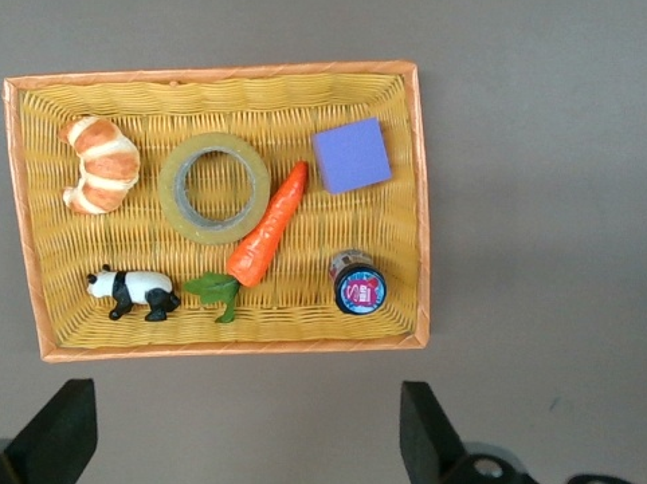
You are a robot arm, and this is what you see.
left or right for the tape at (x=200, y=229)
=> left
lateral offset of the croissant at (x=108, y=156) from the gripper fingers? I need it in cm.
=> 15.9 centimetres to the left
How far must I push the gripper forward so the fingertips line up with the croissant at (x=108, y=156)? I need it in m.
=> 0.353 metres
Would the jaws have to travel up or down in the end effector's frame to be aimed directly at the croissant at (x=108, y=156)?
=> up
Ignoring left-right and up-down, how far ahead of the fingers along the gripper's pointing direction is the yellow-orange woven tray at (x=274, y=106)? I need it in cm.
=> 39.4 centimetres
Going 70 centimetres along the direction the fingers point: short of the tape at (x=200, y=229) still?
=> no
